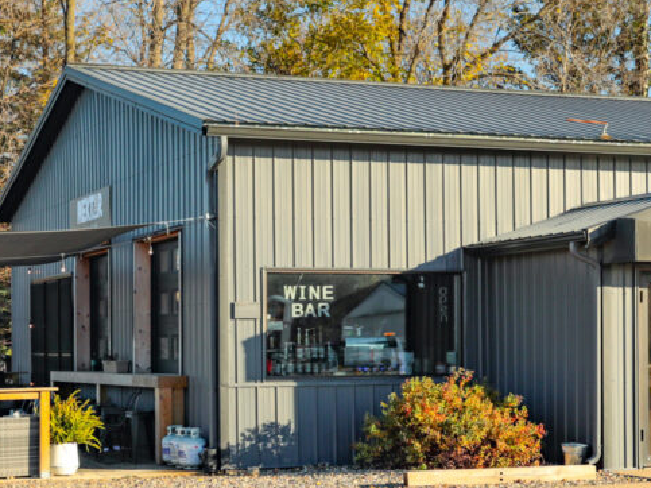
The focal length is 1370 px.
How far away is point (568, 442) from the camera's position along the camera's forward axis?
44.1 feet

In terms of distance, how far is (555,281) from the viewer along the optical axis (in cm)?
1369

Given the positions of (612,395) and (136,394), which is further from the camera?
(136,394)

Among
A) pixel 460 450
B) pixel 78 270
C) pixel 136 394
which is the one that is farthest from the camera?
pixel 78 270

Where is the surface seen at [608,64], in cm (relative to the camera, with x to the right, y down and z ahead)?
(738, -469, 3570)

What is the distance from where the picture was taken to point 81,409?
15.0 meters

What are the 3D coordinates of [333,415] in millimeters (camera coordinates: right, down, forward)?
(83, 1761, 13974)

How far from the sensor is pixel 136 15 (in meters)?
32.3

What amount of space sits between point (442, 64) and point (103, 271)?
18.5 meters

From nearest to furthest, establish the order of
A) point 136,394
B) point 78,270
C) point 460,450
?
point 460,450, point 136,394, point 78,270

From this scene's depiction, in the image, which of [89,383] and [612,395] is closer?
[612,395]

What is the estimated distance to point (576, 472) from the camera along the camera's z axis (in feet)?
41.6

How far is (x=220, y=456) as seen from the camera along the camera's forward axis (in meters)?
13.6

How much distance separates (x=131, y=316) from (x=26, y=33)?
16.5 meters

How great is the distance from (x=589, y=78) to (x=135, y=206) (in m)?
21.2

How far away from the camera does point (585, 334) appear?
13.2 metres

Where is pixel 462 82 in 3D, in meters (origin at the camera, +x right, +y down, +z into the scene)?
(3.48, -4.06, 34.67)

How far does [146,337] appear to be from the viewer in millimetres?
16153

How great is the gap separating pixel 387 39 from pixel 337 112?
20.9m

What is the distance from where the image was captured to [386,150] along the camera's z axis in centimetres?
1429

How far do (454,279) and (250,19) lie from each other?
2105 centimetres

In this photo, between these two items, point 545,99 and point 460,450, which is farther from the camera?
point 545,99

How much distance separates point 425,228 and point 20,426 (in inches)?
181
